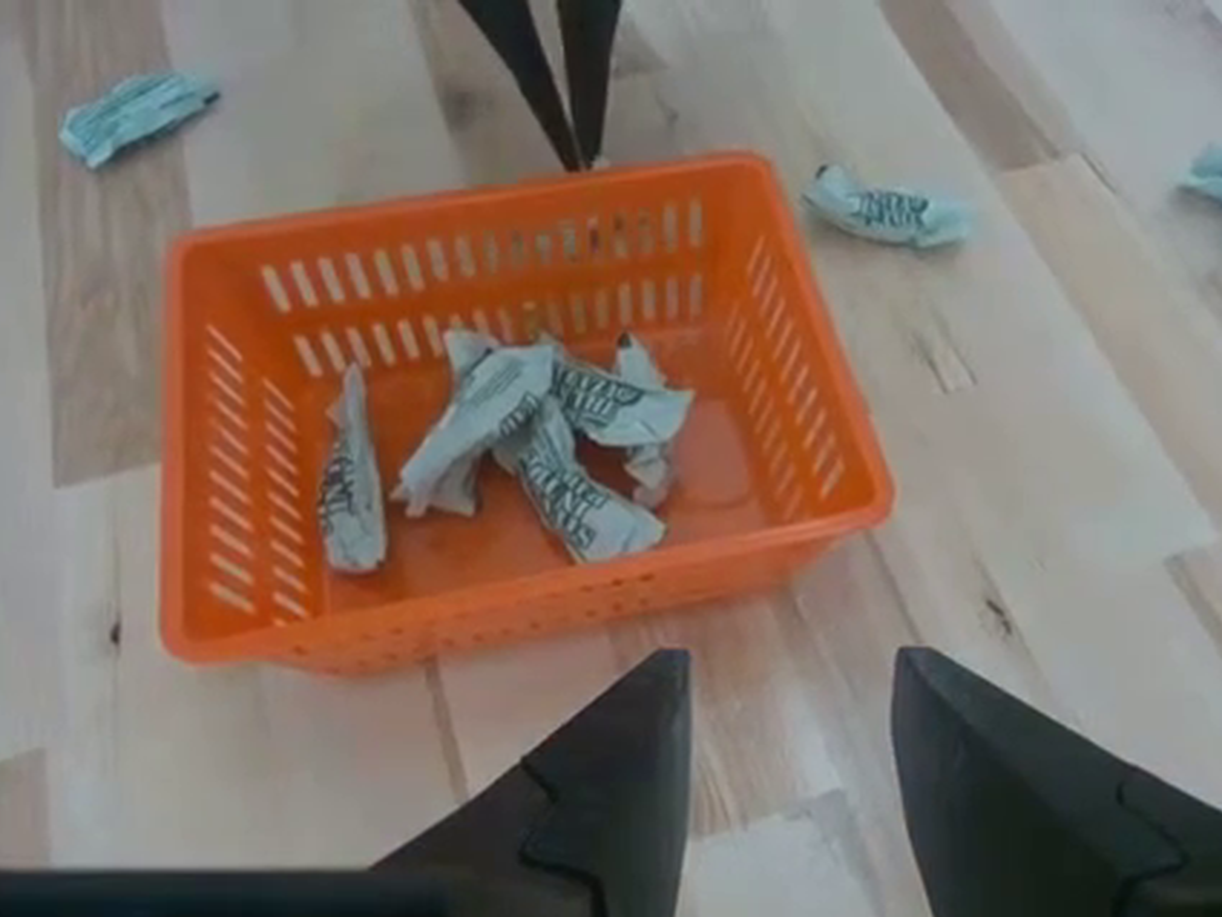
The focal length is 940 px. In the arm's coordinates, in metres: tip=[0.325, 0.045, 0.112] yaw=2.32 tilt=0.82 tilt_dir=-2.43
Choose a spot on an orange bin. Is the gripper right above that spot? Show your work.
Orange bin: pixel (654, 248)
Spot straight below the gripper: (724, 838)
Offset right in the image ≈ -0.021 m
Offset up in the image ≈ 0.152 m
Image right, in the arm's axes = (cos(yaw), sin(yaw)) = (cos(2.32), sin(2.32)) = (-0.681, 0.732)
Image up, in the arm's axes = (-sin(yaw), cos(yaw)) = (-0.732, -0.681)
Move = offset right × image right + offset up × image up = -0.021 × (-0.681, 0.732) + 0.152 × (-0.732, -0.681) = (-0.097, -0.119) m
Goal = tip + move = (0.325, 0.045) + (-0.097, -0.119) = (0.228, -0.074) m
Length of the move = √((-0.097)² + (-0.119)²) = 0.154 m
Lined up (within 0.02 m)? 0.154 ≥ 0.02, so no
